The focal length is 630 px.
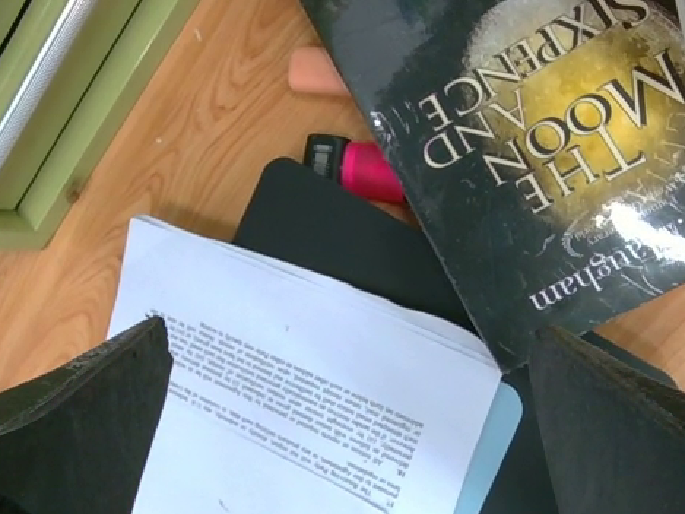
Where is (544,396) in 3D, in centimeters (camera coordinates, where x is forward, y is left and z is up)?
(13.6, -4.4, -3.0)

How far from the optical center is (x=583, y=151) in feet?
0.840

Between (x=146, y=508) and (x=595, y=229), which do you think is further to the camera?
(x=146, y=508)

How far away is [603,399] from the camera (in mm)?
105

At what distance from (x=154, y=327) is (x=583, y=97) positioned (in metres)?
0.202

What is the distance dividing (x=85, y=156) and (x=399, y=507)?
0.265 metres

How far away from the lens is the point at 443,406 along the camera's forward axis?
290 mm

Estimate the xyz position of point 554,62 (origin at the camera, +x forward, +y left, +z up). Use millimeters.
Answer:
(263, -89, 82)

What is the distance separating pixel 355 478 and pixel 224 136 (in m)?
0.197

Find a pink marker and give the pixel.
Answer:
(367, 171)

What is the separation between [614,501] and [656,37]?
0.214 meters

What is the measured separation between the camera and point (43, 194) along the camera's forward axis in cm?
38.5

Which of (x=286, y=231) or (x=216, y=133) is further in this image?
(x=216, y=133)

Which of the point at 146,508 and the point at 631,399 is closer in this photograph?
the point at 631,399

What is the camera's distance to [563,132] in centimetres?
25.9

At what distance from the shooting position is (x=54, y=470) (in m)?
0.091

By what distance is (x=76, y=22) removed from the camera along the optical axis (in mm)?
306

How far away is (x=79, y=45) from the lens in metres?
0.336
